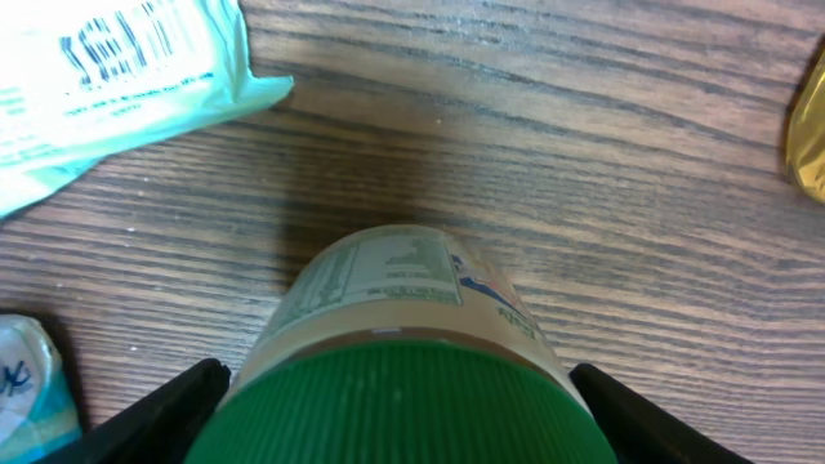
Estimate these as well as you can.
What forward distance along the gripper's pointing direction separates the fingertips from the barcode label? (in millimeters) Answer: 17 mm
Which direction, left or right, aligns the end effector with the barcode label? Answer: Left
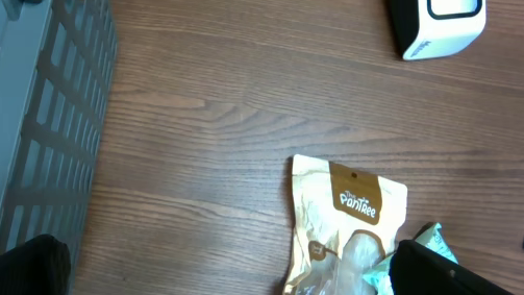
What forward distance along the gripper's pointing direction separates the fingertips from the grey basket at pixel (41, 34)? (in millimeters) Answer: 96 mm
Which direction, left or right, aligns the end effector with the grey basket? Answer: Left
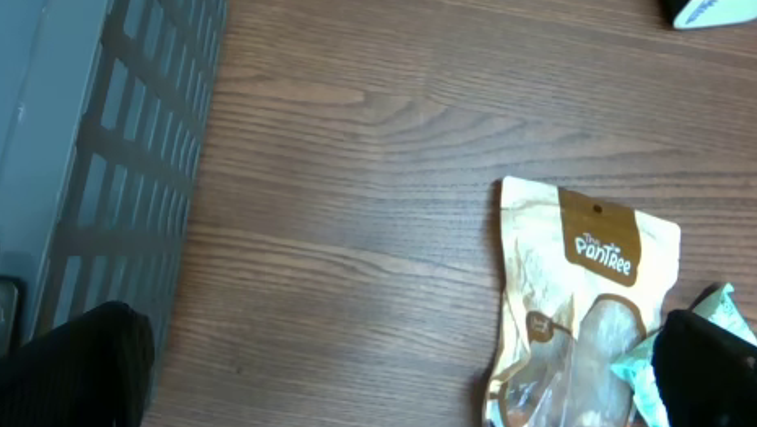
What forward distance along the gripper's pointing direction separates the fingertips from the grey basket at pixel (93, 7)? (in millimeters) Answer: 92 mm
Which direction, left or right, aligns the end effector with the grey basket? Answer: Left
